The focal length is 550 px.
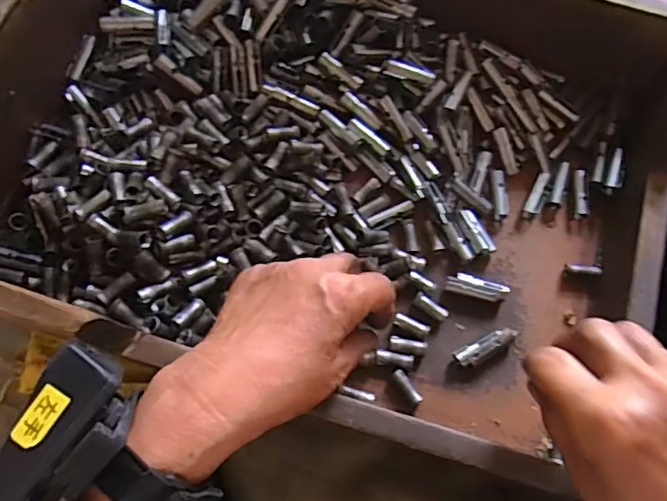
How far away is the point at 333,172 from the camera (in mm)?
412

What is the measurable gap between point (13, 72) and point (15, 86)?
0.012 metres

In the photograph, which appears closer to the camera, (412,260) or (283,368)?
(283,368)

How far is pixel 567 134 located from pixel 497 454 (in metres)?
0.254

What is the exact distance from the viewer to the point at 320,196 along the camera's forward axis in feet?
1.321

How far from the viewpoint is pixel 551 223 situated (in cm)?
41.3

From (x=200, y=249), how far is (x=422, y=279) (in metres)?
0.155

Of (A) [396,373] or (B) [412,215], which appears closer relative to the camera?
(A) [396,373]

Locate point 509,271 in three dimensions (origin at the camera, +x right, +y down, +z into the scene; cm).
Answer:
(13.1, 1.5, 40.3)

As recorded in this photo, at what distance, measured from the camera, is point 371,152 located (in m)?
0.419

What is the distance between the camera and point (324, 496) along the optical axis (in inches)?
13.93

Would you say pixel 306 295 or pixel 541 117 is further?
pixel 541 117

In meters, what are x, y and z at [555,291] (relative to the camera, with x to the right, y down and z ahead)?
(0.164, 0.030, 0.397)

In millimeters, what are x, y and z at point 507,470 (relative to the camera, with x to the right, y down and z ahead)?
(98, 123, 305)

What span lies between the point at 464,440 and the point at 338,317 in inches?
4.33

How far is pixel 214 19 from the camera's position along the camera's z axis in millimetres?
414

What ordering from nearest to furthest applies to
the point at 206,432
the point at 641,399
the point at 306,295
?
the point at 641,399 < the point at 206,432 < the point at 306,295

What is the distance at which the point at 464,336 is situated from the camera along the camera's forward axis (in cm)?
38.4

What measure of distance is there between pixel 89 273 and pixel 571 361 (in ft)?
0.982

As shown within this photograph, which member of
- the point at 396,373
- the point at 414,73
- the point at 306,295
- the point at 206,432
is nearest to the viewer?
the point at 206,432

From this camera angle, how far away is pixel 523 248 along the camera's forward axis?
408mm

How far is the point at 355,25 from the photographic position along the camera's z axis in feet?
1.339

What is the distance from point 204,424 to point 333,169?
8.72 inches
